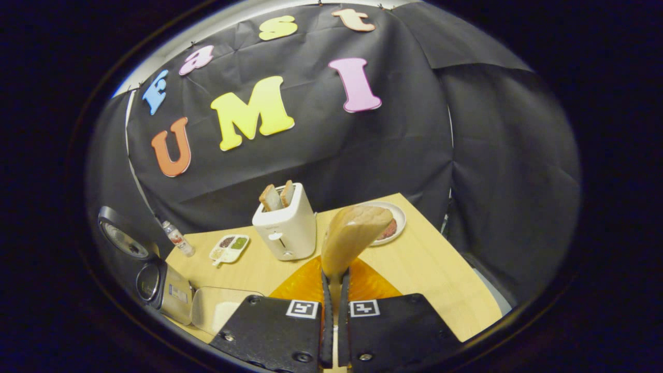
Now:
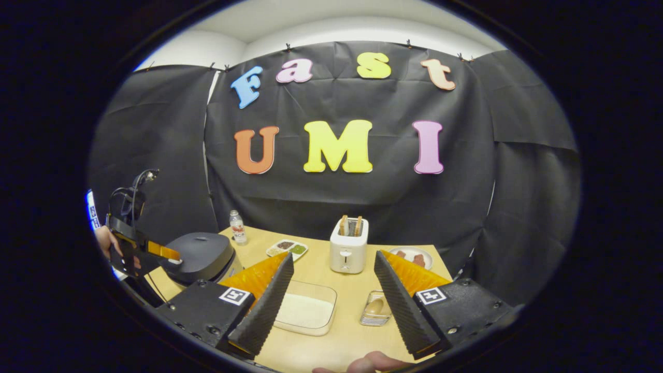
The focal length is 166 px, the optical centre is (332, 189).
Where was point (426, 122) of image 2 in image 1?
[345, 60]
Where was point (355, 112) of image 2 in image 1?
[261, 72]
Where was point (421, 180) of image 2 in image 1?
[358, 121]
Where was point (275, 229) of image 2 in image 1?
[218, 226]
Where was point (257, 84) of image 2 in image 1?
[163, 86]
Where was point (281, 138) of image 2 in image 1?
[192, 126]
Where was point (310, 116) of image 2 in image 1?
[214, 93]
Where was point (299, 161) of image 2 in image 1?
[215, 143]
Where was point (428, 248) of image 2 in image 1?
[394, 199]
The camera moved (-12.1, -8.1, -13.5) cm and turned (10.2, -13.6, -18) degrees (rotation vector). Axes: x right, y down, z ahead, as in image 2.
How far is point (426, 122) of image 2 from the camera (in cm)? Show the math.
Match in image 1: (345, 60)
Lens distortion: too large to triangulate
Estimated depth: about 68.2 cm
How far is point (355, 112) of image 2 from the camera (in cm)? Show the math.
Match in image 1: (261, 72)
Lens distortion: too large to triangulate
Estimated depth: about 76.4 cm
